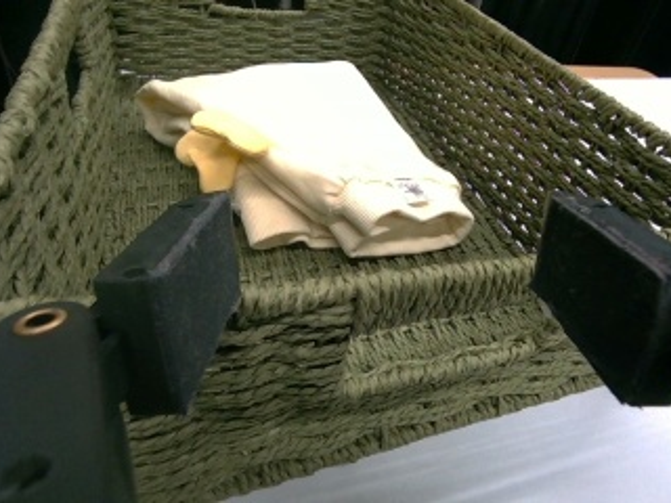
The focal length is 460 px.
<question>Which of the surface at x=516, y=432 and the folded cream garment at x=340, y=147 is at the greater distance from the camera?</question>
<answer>the folded cream garment at x=340, y=147</answer>
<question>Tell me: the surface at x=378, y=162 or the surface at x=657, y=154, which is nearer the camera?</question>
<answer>the surface at x=657, y=154</answer>
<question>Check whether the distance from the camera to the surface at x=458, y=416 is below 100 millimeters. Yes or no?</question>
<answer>no</answer>
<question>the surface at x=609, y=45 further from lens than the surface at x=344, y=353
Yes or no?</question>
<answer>yes</answer>
